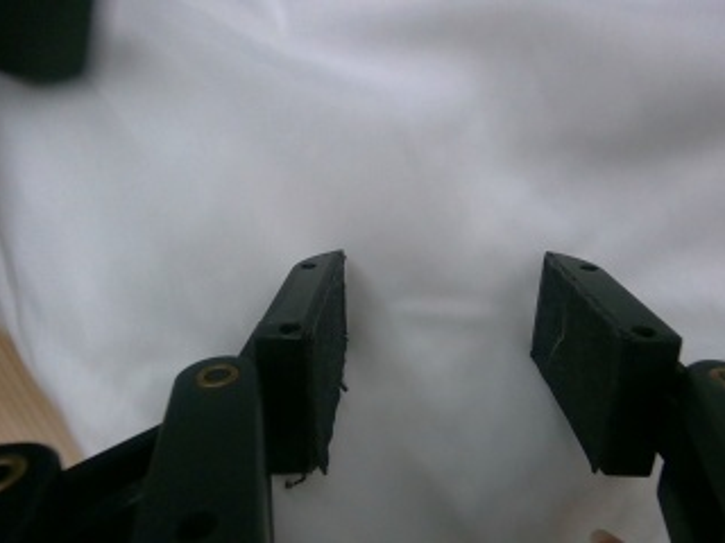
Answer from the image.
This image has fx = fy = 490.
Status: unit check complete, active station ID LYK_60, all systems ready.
Estimate how far from the lens the cloth at (x=481, y=136) is. -> The camera is 0.153m from the cloth at (x=481, y=136).
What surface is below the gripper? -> Below it is a wrinkled white cloth, with a light wood-coloured surface showing at the left.
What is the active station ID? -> The active station ID is LYK_60.
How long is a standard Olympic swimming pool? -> A standard Olympic swimming pool is 50 metres long.
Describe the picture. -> Two black gripper jaws with brass-coloured rings at their joints are held apart over a softly wrinkled white cloth, with a bit of wood-coloured surface at the left edge.
Any idea how far the cloth at (x=481, y=136) is from the surface at (x=275, y=127)? -> Approximately 0.065m.
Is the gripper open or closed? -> The gripper is open, with a clear gap between its two jaws.
